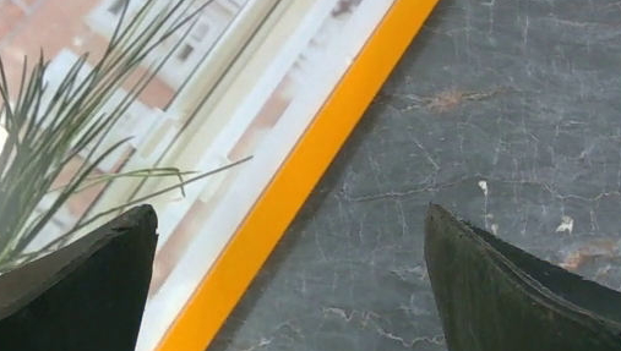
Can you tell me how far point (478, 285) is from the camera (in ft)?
0.355

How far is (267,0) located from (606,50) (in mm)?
207

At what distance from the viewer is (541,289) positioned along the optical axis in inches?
3.48

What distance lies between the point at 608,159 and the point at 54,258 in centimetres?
29.8

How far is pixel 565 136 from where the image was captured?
30.9 centimetres

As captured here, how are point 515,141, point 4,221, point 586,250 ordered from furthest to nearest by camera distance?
point 515,141 > point 586,250 > point 4,221

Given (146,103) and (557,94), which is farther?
(557,94)

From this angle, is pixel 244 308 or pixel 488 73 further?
pixel 488 73

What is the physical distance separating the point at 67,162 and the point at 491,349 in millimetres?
231

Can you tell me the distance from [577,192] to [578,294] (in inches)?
9.38

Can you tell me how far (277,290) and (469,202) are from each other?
11.9 cm

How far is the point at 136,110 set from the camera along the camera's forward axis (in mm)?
276

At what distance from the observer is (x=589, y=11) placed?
33.0cm

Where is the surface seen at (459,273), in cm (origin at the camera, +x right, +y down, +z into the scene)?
(3.3, 2.2, 12.0)

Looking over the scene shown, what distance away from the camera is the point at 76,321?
0.315 ft

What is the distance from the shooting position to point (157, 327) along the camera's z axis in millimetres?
279

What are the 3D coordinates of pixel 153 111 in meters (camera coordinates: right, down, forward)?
(-0.084, -0.034, 0.279)

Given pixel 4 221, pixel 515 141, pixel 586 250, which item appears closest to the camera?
pixel 4 221

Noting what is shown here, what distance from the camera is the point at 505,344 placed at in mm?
96

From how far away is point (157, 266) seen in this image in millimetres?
279

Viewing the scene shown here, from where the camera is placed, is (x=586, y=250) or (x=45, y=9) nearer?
(x=45, y=9)

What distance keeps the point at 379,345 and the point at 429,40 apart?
18.5 cm

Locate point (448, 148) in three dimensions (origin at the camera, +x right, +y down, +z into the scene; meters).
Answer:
(0.081, -0.016, 0.312)
